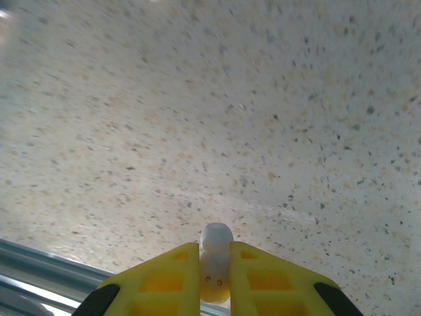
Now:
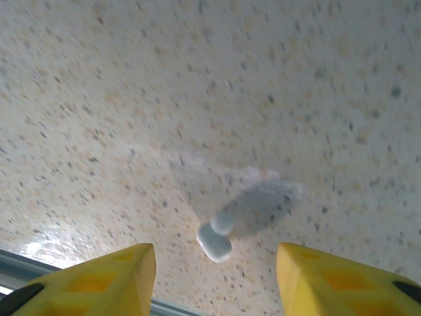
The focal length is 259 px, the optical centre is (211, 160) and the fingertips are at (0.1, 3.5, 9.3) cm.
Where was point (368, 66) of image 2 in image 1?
[347, 91]
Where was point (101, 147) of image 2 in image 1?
[138, 157]
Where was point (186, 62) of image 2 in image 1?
[210, 90]
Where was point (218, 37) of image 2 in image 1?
[234, 71]
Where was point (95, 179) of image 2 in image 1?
[130, 184]
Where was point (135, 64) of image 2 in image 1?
[170, 91]
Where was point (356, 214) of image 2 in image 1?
[348, 208]
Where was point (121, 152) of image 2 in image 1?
[154, 161]
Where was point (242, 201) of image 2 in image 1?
[254, 200]
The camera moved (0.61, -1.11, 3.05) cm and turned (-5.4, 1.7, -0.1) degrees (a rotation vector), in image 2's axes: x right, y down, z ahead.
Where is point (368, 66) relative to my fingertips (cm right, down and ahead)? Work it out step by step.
Same point in image 1: (347, 91)
Lens distortion: small
With the camera's turn undone = (347, 91) rotated by (5.4, -1.7, 0.1) degrees = (341, 66)
Shift in x = 341 - 368 = -27 px
Pixels from centre = 341 - 211 = 130 px
Depth = (focal length * move right - pixels from centre * move ahead) / shift = (259 * 0.61 - 130 * 3.05) / (-27) = (157.99 - 396.5) / (-27) = -238.51 / (-27) = 8.8 cm
Right of the camera = (x - centre x) * depth / focal length = (368 - 211) * 8.8 / 259 = 5.3 cm
Down from the camera = (y - centre y) * depth / focal length = (66 - 160) * 8.8 / 259 = -3.2 cm
Offset = (right, down, depth) - fingertips = (5.3, -3.2, 8.8) - (0.1, 3.5, 9.3) = (5.2, -6.7, -0.5) cm
Would closing now pinch that exact spot? no
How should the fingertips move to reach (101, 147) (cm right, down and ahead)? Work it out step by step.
Same point in image 1: (138, 157)
Lens distortion: small
With the camera's turn undone = (138, 157) rotated by (5.4, -1.7, 0.1) degrees = (129, 132)
Shift in x = 129 - 101 = 28 px
Pixels from centre = 129 - 211 = -82 px
Depth = (focal length * move right - pixels from centre * move ahead) / shift = (259 * 0.61 - (-82) * 3.05) / 28 = (157.99 - (-250.1)) / 28 = 408.09 / 28 = 14.6 cm
Right of the camera = (x - centre x) * depth / focal length = (101 - 211) * 14.6 / 259 = -6.2 cm
Down from the camera = (y - centre y) * depth / focal length = (147 - 160) * 14.6 / 259 = -0.7 cm
Offset = (right, down, depth) - fingertips = (-6.2, -0.7, 14.6) - (0.1, 3.5, 9.3) = (-6.3, -4.2, 5.3) cm
Would closing now pinch that exact spot? no
